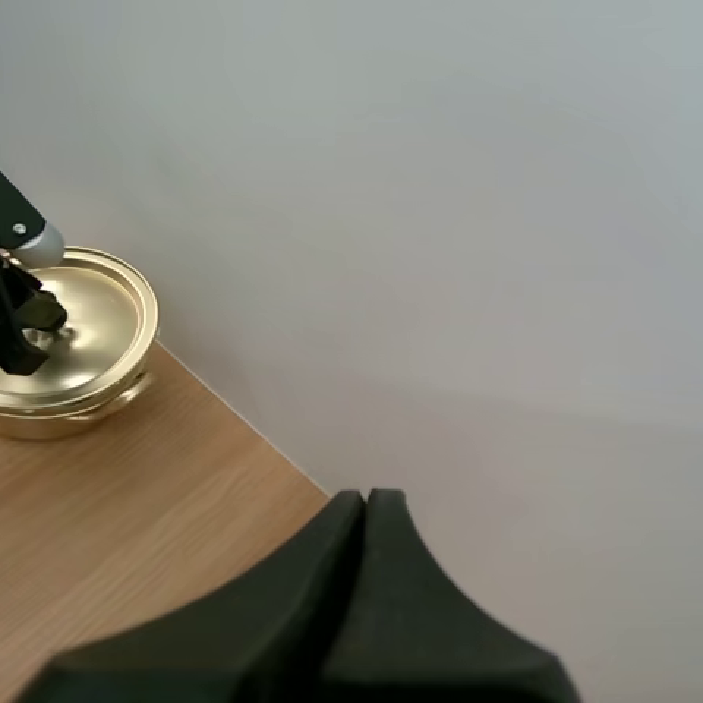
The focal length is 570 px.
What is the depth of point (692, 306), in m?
0.326
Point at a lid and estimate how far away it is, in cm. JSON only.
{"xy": [106, 336], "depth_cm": 50.9}
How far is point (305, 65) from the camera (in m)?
0.377
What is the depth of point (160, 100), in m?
0.464
